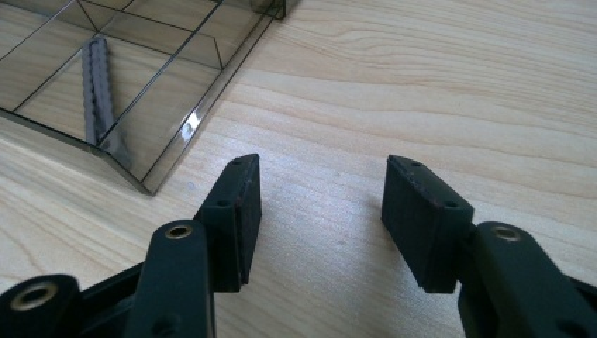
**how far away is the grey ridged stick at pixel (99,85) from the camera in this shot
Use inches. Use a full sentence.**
The distance from the camera to the grey ridged stick at pixel (99,85) is 5.0 in.

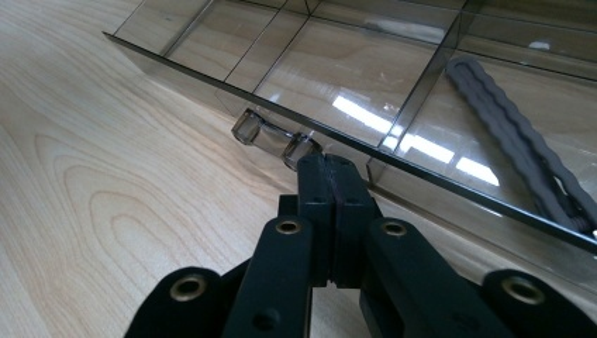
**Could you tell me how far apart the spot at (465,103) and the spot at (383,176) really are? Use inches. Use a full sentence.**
The distance of the spot at (465,103) from the spot at (383,176) is about 2.0 in.

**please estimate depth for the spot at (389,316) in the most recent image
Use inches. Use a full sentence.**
Measured from the camera, the spot at (389,316) in the most recent image is 2.5 in away.

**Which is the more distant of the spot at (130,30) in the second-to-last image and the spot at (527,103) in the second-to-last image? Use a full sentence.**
From the camera's viewpoint, the farther of the spot at (130,30) in the second-to-last image and the spot at (527,103) in the second-to-last image is the spot at (130,30) in the second-to-last image.

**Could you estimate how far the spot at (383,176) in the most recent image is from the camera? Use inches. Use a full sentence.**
The distance from the camera to the spot at (383,176) in the most recent image comes out to 3.6 in.

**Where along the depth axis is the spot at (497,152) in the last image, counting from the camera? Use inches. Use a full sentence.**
The spot at (497,152) in the last image sits 3.9 in from the camera.

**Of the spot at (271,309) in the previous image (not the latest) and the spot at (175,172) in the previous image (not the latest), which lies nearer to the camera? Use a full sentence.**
Between the spot at (271,309) in the previous image (not the latest) and the spot at (175,172) in the previous image (not the latest), the one closer to the camera is the spot at (271,309) in the previous image (not the latest).

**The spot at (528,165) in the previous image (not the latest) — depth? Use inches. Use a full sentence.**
The distance from the camera to the spot at (528,165) in the previous image (not the latest) comes out to 4.7 in.

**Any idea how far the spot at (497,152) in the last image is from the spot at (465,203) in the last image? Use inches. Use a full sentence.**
The real-world distance between the spot at (497,152) in the last image and the spot at (465,203) in the last image is approximately 1.2 in.

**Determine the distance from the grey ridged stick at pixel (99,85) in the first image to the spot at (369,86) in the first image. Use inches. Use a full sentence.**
The vector from the grey ridged stick at pixel (99,85) in the first image to the spot at (369,86) in the first image has a length of 4.6 in.

